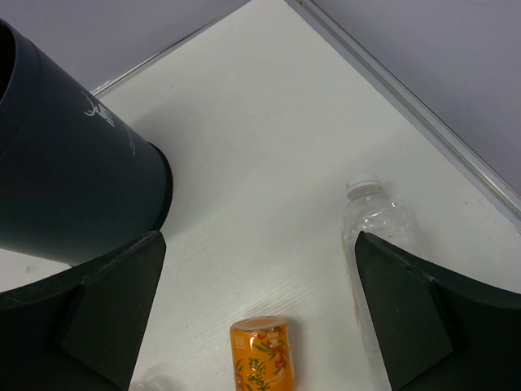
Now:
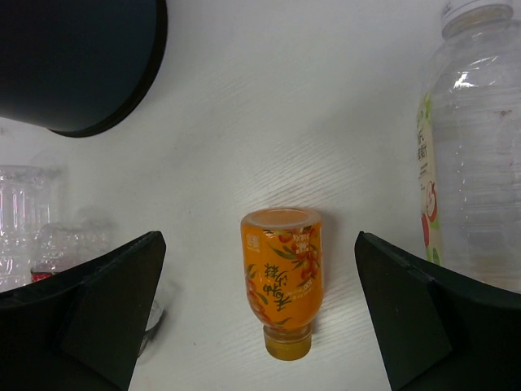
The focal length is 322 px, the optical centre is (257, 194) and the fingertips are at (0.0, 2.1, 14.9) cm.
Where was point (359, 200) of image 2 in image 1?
[314, 308]
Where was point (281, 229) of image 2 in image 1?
[259, 330]
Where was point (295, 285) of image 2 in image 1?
[271, 373]
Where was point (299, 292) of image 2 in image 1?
[275, 379]
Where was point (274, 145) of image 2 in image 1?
[251, 271]
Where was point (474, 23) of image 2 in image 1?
[364, 193]
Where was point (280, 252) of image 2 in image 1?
[259, 347]
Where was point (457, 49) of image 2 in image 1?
[359, 205]
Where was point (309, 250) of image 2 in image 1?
[279, 345]
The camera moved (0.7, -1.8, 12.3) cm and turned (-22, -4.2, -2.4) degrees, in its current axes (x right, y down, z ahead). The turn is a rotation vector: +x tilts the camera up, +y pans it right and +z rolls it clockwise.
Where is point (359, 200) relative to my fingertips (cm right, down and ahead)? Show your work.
Match in image 1: (314, 308)
Lens distortion: small
With the camera's turn undone = (314, 308) rotated by (22, 4.2, 2.4) degrees = (333, 183)
Disparity in x = 333 − 359 = -26 px
Pixels from centre = 333 − 257 = 76 px
Depth = (focal length × move right − pixels from centre × move ahead) / disparity = (322 × 0.7 − 76 × 12.3) / (-26) = (225.4 − 934.8) / (-26) = -709.4 / (-26) = 27.3 cm
Right of the camera = (x − centre x) × depth / focal length = (359 − 257) × 27.3 / 322 = 8.6 cm
Down from the camera = (y − centre y) × depth / focal length = (200 − 194) × 27.3 / 322 = 0.5 cm
Offset = (right, down, depth) − fingertips = (8.6, 0.5, 27.3) − (0.0, 2.1, 14.9) = (8.6, -1.6, 12.4) cm
Would the fingertips close on that exact spot? no
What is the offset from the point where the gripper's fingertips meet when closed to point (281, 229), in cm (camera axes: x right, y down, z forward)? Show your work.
Match in image 1: (259, 330)
Lens distortion: small
With the camera's turn undone = (259, 330) rotated by (22, 4.2, 2.4) degrees = (279, 200)
Disparity in y = 200 − 229 = -29 px
Pixels from centre = 200 − 194 = 6 px
Depth = (focal length × move down − pixels from centre × move ahead) / disparity = (322 × (-1.8) − 6 × 12.3) / (-29) = (-579.6 − 73.8) / (-29) = -653.4 / (-29) = 22.5 cm
Right of the camera = (x − centre x) × depth / focal length = (281 − 257) × 22.5 / 322 = 1.7 cm
Down from the camera = (y − centre y) × depth / focal length = (229 − 194) × 22.5 / 322 = 2.4 cm
Offset = (right, down, depth) − fingertips = (1.7, 2.4, 22.5) − (0.0, 2.1, 14.9) = (1.7, 0.3, 7.6) cm
Would the fingertips close on that exact spot? no
